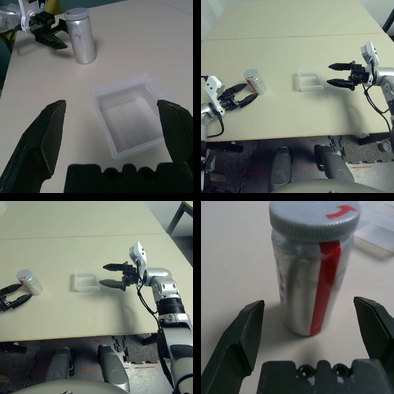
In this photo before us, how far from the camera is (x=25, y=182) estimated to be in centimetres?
6.6

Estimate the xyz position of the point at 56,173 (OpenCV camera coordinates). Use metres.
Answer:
(-0.051, 0.099, 0.201)

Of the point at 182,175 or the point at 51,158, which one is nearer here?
the point at 182,175

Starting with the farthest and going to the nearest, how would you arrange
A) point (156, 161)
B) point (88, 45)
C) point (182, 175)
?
point (88, 45) > point (156, 161) > point (182, 175)

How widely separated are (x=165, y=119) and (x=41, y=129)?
82 mm

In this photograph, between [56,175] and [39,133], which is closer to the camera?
[39,133]

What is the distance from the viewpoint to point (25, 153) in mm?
70

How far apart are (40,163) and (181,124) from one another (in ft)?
0.261

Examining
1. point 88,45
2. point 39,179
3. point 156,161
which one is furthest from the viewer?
point 88,45

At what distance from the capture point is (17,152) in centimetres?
7.1

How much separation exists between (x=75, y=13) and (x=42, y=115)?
295 millimetres

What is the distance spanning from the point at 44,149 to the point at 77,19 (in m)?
0.307

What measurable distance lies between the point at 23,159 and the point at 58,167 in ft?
0.509

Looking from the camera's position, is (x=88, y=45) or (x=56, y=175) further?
(x=88, y=45)

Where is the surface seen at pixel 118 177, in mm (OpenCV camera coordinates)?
(8, 31, 60)

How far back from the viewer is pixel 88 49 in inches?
14.67

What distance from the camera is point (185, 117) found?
9.0 centimetres

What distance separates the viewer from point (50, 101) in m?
0.304

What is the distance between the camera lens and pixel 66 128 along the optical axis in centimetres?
25.1

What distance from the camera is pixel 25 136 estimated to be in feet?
0.259

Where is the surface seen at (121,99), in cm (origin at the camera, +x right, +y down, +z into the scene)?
(4.5, 0.5, 27.9)

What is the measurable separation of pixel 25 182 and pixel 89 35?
340mm

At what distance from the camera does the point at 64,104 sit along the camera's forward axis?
114 millimetres
